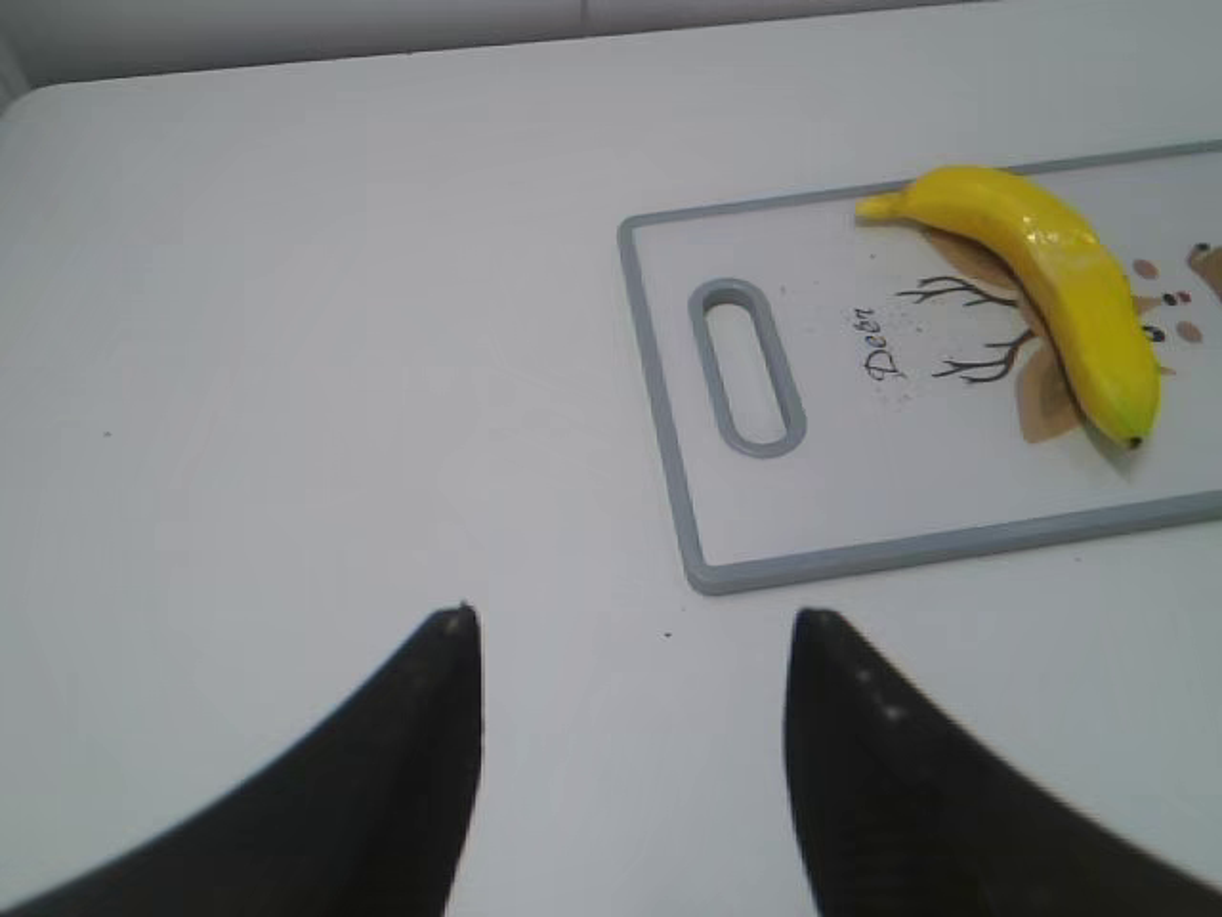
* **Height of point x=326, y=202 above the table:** 0 millimetres
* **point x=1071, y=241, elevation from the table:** 38 millimetres
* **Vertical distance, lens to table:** 356 millimetres
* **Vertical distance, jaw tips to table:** 240 millimetres
